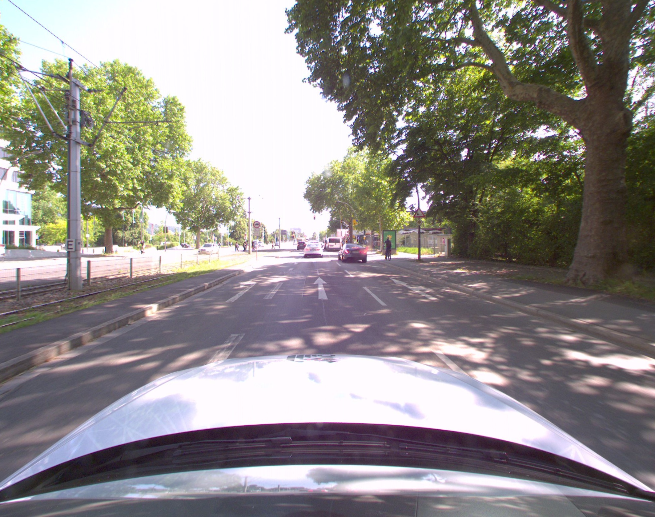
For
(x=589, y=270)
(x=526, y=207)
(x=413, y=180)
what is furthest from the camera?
(x=413, y=180)

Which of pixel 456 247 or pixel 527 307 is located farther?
pixel 456 247

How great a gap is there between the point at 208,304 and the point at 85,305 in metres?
3.01

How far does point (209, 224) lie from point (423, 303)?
5720 centimetres

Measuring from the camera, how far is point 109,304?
691 cm

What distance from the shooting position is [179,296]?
833 cm

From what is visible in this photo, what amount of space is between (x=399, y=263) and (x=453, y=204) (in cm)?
630

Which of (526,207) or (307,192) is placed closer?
(526,207)

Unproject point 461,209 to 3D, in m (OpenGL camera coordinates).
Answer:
(9.20, 3.42, -21.33)

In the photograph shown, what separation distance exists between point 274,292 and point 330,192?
41.7 m

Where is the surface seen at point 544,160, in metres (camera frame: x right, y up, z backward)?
(9.87, 4.47, -14.17)

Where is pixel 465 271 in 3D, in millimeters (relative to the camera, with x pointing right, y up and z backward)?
(5984, -514, -13574)

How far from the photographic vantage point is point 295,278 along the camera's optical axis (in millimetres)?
12345

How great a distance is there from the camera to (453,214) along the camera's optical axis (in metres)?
22.5

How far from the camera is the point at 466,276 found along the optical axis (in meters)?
11.9

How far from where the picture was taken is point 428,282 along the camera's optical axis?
11339 millimetres

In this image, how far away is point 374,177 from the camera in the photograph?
30.6 metres

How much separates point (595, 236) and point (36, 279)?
15.3 m

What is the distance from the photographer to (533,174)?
1295cm

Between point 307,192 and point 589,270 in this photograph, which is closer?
point 589,270

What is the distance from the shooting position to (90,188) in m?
26.0

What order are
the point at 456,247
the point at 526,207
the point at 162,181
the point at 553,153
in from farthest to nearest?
the point at 162,181
the point at 456,247
the point at 526,207
the point at 553,153

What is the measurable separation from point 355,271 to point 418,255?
578 inches
